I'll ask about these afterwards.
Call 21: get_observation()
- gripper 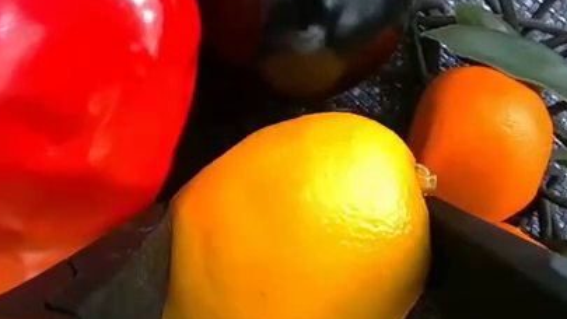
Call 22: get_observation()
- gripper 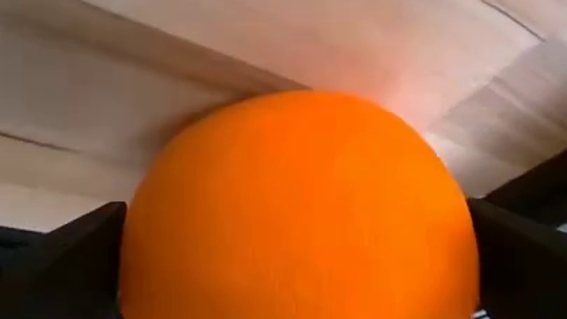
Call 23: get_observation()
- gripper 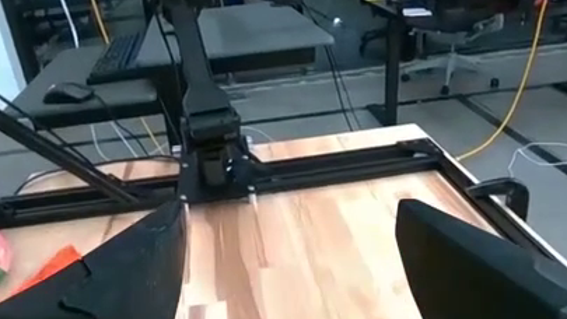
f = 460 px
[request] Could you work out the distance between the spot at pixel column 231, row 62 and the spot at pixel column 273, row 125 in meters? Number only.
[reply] 2.08
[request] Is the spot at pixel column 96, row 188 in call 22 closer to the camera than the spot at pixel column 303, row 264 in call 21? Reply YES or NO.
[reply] NO
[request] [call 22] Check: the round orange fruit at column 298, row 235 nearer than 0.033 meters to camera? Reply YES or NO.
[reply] NO
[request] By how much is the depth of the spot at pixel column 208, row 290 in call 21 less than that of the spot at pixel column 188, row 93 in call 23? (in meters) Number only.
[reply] 0.58
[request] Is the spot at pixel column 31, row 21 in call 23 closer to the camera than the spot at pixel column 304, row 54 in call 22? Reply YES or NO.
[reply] NO
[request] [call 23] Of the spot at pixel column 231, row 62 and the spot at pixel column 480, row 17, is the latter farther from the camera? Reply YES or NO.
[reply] YES
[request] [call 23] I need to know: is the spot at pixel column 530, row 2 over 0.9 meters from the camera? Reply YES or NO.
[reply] YES
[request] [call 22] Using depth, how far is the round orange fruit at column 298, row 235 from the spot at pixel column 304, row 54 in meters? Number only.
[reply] 0.04
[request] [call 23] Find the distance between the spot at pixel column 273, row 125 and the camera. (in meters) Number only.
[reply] 3.10
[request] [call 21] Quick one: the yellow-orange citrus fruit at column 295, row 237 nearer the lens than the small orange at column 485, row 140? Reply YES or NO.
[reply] YES
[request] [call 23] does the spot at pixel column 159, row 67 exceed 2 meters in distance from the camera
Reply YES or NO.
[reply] NO
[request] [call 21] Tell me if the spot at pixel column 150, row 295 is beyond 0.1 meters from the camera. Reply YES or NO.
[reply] NO
